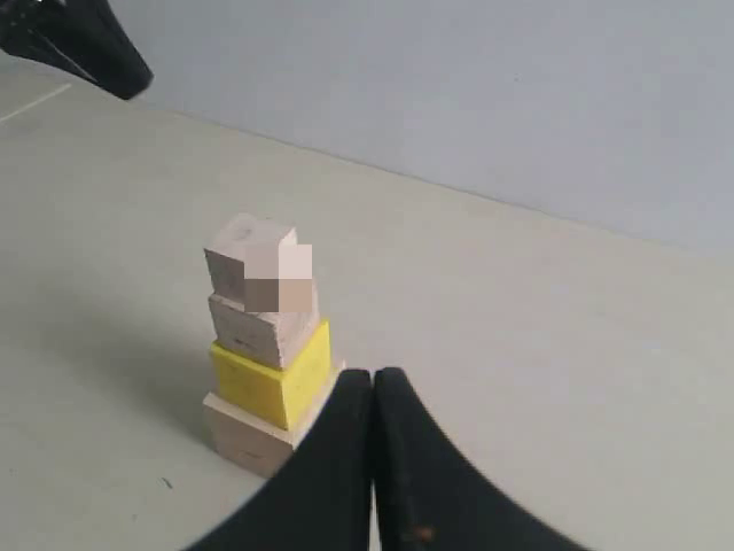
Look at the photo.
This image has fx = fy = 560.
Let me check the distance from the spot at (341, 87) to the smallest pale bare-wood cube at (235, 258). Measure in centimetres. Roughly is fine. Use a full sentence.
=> Measured in 3D, the distance from the spot at (341, 87) to the smallest pale bare-wood cube at (235, 258) is 44 cm.
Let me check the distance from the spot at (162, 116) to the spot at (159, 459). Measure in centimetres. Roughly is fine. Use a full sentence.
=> Measured in 3D, the distance from the spot at (162, 116) to the spot at (159, 459) is 56 cm.
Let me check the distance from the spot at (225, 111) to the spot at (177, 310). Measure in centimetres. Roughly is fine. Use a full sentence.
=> Measured in 3D, the distance from the spot at (225, 111) to the spot at (177, 310) is 35 cm.
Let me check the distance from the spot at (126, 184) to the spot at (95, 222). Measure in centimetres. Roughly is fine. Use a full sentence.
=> Measured in 3D, the distance from the spot at (126, 184) to the spot at (95, 222) is 8 cm.
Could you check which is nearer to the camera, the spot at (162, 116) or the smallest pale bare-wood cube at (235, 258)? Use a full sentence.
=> Comparing the spot at (162, 116) with the smallest pale bare-wood cube at (235, 258), the nearer to the camera is the smallest pale bare-wood cube at (235, 258).
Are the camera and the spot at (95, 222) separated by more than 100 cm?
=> No
